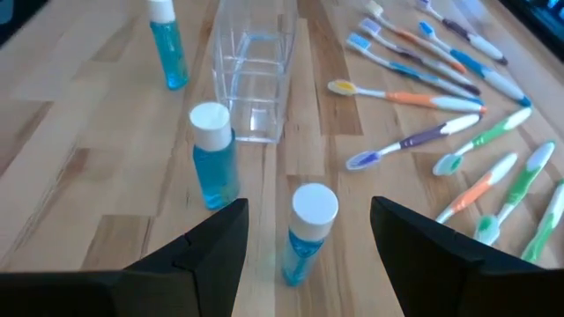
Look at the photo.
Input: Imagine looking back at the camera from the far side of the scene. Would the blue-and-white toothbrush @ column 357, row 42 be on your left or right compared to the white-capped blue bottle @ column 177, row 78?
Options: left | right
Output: left
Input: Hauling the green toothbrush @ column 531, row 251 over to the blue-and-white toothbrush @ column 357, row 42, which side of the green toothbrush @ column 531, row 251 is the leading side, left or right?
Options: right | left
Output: left
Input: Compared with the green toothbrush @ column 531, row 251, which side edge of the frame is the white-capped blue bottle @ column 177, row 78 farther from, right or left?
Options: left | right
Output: right
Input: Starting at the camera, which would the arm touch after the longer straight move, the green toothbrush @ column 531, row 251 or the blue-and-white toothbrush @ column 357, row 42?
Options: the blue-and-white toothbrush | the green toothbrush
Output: the blue-and-white toothbrush
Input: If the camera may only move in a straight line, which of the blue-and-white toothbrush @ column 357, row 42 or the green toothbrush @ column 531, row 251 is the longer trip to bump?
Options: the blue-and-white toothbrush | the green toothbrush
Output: the blue-and-white toothbrush
